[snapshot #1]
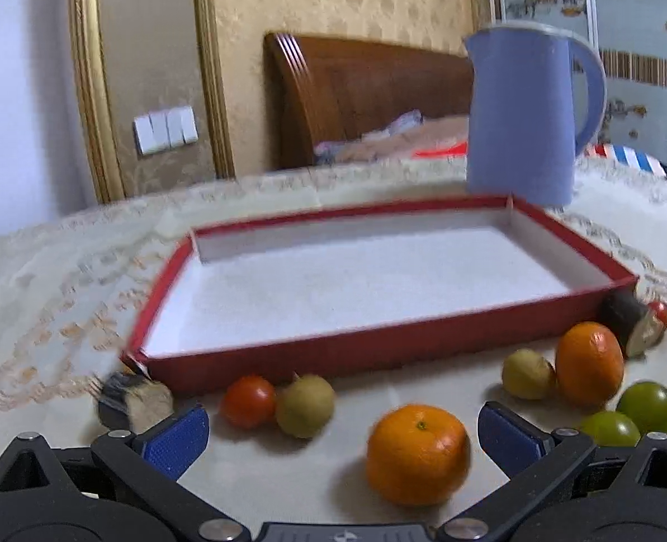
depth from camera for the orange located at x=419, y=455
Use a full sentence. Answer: From the lens, the orange located at x=419, y=455 is about 5 inches away.
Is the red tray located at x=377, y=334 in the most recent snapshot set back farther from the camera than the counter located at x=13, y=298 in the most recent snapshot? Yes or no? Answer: no
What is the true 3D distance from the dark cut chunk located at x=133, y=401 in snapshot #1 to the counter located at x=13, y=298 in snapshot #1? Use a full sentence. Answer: Between the dark cut chunk located at x=133, y=401 in snapshot #1 and the counter located at x=13, y=298 in snapshot #1, the distance is 13 inches.
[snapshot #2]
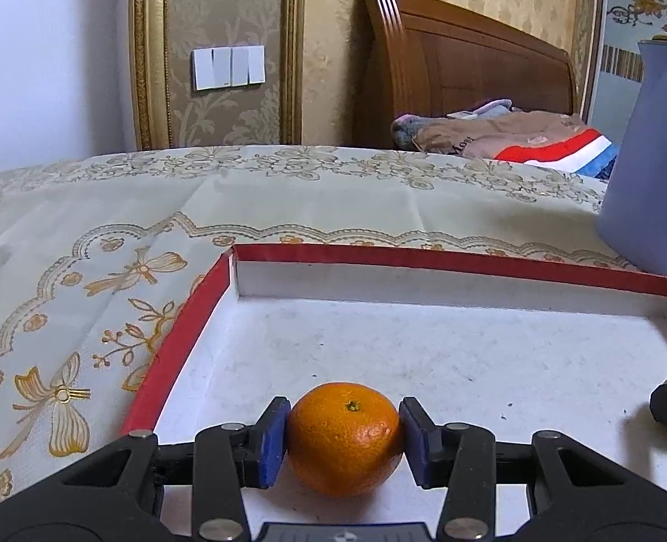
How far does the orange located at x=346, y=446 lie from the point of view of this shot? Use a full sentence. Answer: The image puts the orange located at x=346, y=446 at a depth of 5 inches.
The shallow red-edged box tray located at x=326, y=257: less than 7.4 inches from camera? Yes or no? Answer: no
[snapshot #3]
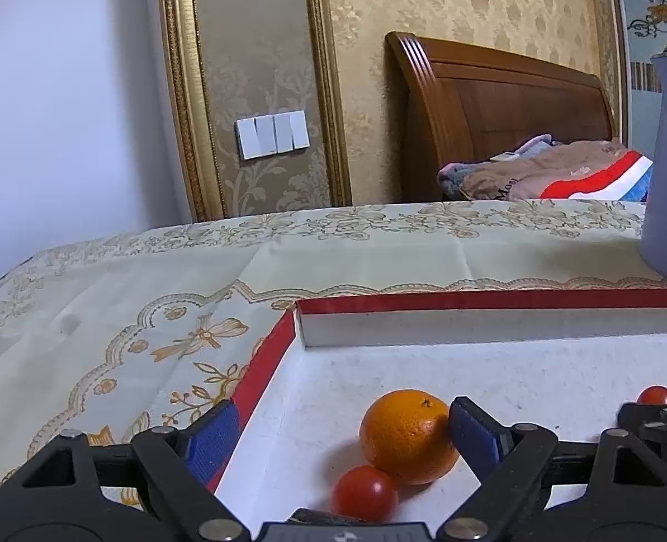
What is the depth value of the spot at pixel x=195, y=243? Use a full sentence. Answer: The spot at pixel x=195, y=243 has a depth from the camera of 20 inches.
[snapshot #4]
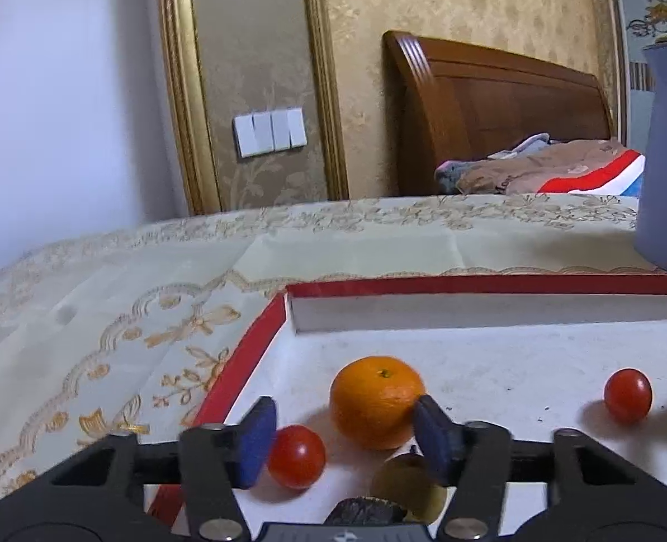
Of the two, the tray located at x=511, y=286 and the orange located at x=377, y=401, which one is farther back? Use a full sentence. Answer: Given the tray located at x=511, y=286 and the orange located at x=377, y=401, the farther one from the lens is the tray.
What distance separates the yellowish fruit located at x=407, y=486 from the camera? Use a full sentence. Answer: The image puts the yellowish fruit located at x=407, y=486 at a depth of 5 inches.
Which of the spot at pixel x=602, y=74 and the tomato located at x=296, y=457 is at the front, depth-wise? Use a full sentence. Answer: Of the spot at pixel x=602, y=74 and the tomato located at x=296, y=457, the shallower in depth is the tomato located at x=296, y=457.
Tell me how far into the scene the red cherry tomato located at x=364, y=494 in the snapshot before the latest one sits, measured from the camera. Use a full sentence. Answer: The red cherry tomato located at x=364, y=494 in the snapshot before the latest one is at a depth of 5 inches.
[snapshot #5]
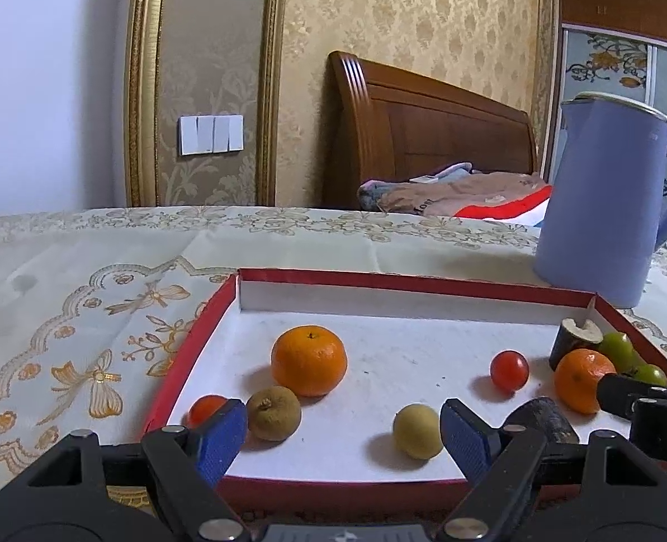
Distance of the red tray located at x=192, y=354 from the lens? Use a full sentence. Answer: From where the picture was taken, the red tray located at x=192, y=354 is about 9 inches away.
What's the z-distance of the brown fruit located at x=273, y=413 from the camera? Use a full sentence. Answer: The brown fruit located at x=273, y=413 appears at a camera distance of 8 inches.
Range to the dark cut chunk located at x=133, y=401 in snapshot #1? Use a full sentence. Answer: The camera's distance to the dark cut chunk located at x=133, y=401 in snapshot #1 comes out to 7 inches.
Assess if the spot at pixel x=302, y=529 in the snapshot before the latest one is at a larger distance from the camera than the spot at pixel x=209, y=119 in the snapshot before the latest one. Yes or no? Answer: no
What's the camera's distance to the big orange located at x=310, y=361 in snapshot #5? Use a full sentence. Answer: The depth of the big orange located at x=310, y=361 in snapshot #5 is 9 inches.
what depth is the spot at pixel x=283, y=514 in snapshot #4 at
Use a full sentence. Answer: The spot at pixel x=283, y=514 in snapshot #4 is at a depth of 6 inches.
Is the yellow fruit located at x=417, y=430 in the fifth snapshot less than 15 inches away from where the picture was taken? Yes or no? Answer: yes
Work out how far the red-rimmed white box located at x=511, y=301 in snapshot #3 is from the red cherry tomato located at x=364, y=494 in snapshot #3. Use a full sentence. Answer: The distance separating the red-rimmed white box located at x=511, y=301 in snapshot #3 and the red cherry tomato located at x=364, y=494 in snapshot #3 is roughly 6 inches.
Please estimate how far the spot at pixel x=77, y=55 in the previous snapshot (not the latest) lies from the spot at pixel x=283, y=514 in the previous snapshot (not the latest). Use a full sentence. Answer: In the real scene, the spot at pixel x=77, y=55 in the previous snapshot (not the latest) and the spot at pixel x=283, y=514 in the previous snapshot (not the latest) are separated by 36 inches, point to point.
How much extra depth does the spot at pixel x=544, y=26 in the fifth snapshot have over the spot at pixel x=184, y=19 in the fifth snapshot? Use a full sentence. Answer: The front-to-back separation from the spot at pixel x=184, y=19 in the fifth snapshot back to the spot at pixel x=544, y=26 in the fifth snapshot is 61 inches.
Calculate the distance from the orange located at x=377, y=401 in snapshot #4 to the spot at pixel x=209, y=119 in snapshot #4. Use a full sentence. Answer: The straight-line distance between the orange located at x=377, y=401 in snapshot #4 and the spot at pixel x=209, y=119 in snapshot #4 is 31 inches.
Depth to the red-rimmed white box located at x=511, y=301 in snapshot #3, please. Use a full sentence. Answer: In camera coordinates, the red-rimmed white box located at x=511, y=301 in snapshot #3 has a depth of 9 inches.
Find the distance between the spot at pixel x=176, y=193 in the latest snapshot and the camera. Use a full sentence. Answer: From the lens, the spot at pixel x=176, y=193 in the latest snapshot is about 36 inches away.
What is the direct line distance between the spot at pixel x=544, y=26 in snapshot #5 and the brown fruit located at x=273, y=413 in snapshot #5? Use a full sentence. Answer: The distance of the spot at pixel x=544, y=26 in snapshot #5 from the brown fruit located at x=273, y=413 in snapshot #5 is about 125 inches.
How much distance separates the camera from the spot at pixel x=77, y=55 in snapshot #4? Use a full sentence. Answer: The spot at pixel x=77, y=55 in snapshot #4 appears at a camera distance of 26 inches.
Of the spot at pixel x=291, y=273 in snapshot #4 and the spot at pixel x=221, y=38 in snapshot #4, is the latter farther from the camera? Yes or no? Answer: yes
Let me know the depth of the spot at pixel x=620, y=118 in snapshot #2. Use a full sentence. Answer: The spot at pixel x=620, y=118 in snapshot #2 appears at a camera distance of 107 inches.
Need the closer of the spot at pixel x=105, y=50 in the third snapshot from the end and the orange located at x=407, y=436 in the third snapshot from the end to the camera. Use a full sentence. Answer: Between the orange located at x=407, y=436 in the third snapshot from the end and the spot at pixel x=105, y=50 in the third snapshot from the end, the nearer to the camera turns out to be the orange located at x=407, y=436 in the third snapshot from the end.
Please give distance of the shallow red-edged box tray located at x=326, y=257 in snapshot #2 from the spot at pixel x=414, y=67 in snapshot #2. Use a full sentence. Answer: The shallow red-edged box tray located at x=326, y=257 in snapshot #2 and the spot at pixel x=414, y=67 in snapshot #2 are 42 inches apart.
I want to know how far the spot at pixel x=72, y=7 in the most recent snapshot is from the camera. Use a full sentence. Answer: The estimated depth of the spot at pixel x=72, y=7 in the most recent snapshot from the camera is 25 inches.
